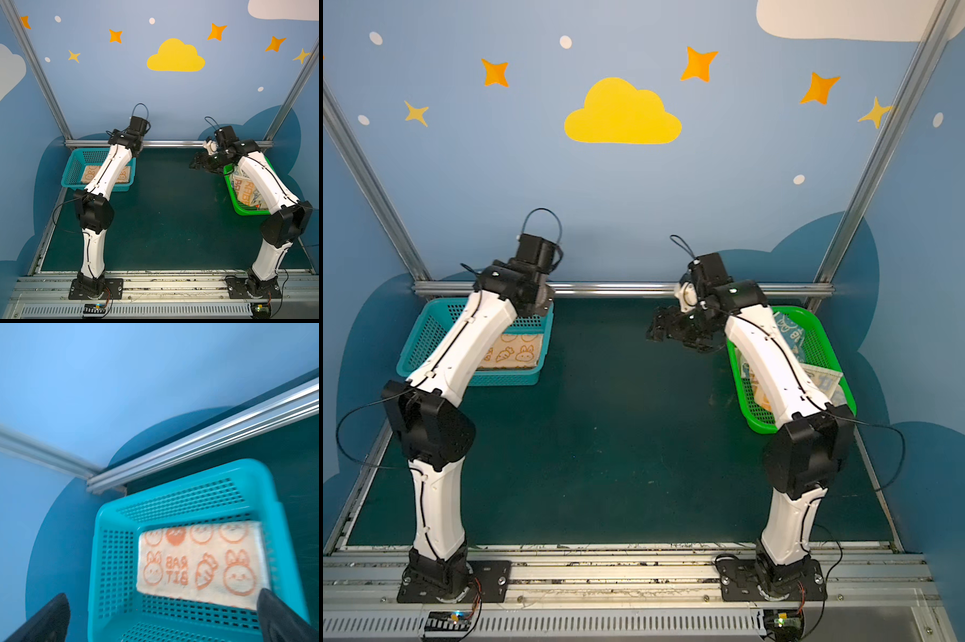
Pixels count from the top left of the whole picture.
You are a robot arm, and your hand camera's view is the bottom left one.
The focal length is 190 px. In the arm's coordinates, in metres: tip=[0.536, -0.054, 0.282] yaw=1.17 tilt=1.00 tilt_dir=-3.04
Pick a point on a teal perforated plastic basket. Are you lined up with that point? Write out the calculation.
Teal perforated plastic basket: pixel (117, 568)
Where the gripper would land, going straight down: (260, 566)
Error right in the image ≈ -0.286 m
Error up in the image ≈ -0.006 m
Image right, in the arm's axes = (cos(yaw), sin(yaw)) = (cos(1.17), sin(1.17)) = (0.390, 0.921)
Image up, in the arm's axes = (-sin(yaw), cos(yaw)) = (-0.921, 0.390)
Move = error right × image right + error up × image up = -0.286 × (0.390, 0.921) + (-0.006) × (-0.921, 0.390) = (-0.106, -0.266) m
Target = tip + move = (0.536, -0.054) + (-0.106, -0.266) = (0.430, -0.320) m
Distance to move = √((-0.106)² + (-0.266)²) = 0.286 m
Lined up (within 0.02 m)? 0.286 ≥ 0.02, so no
